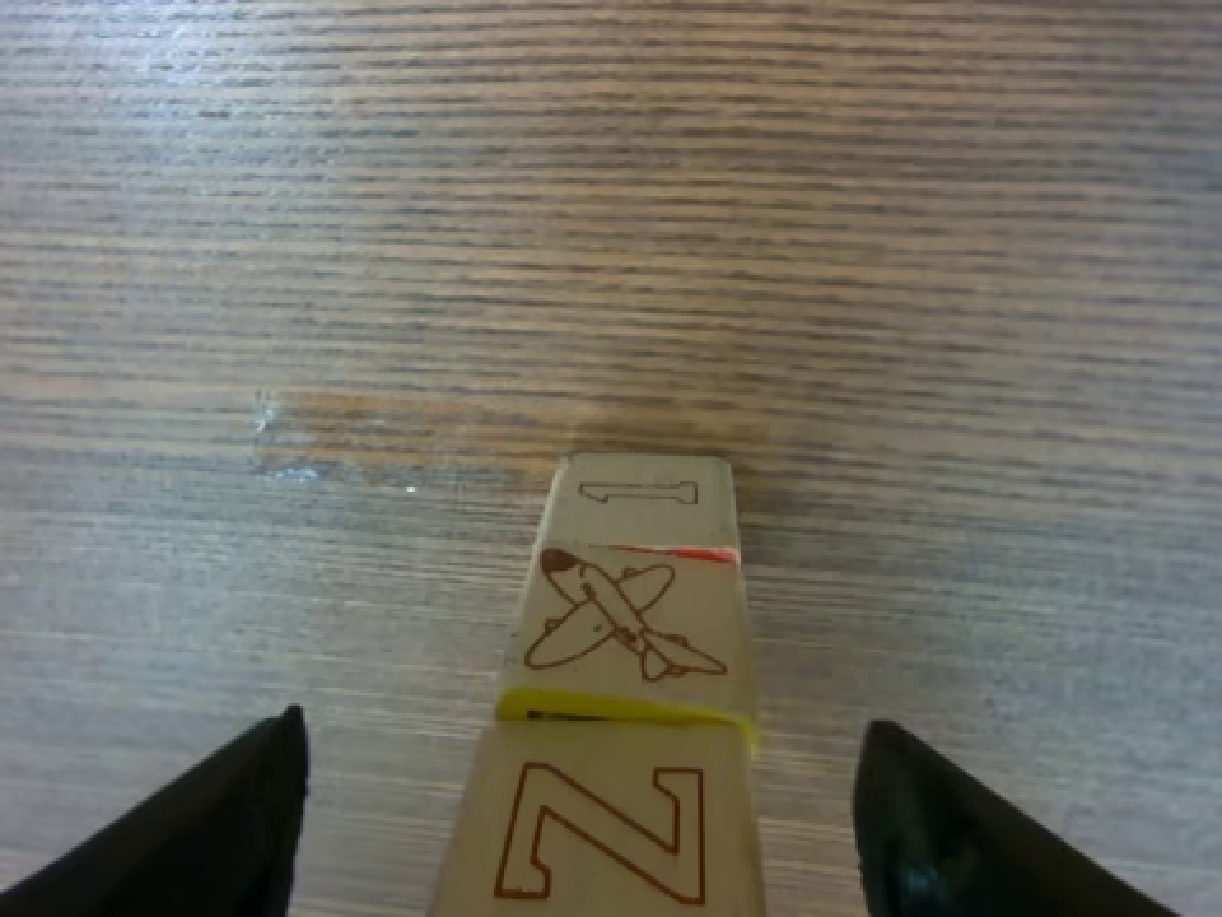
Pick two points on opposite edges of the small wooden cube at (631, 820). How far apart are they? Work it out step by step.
Real span ≈ 2.8 cm
Endpoints: (459, 820), (752, 820)
Span in pixels = 752 - 459 = 293 px
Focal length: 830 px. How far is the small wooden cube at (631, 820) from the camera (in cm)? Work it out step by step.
Distance = focal length × real span / span in pixels = 830 × 2.8 / 293 = 7.9 cm
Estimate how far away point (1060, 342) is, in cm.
12.9
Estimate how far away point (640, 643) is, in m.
0.099
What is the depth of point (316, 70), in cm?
12.4
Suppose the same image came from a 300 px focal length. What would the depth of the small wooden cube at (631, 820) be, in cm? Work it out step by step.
Distance = focal length × real span / span in pixels = 300 × 2.8 / 293 = 2.9 cm
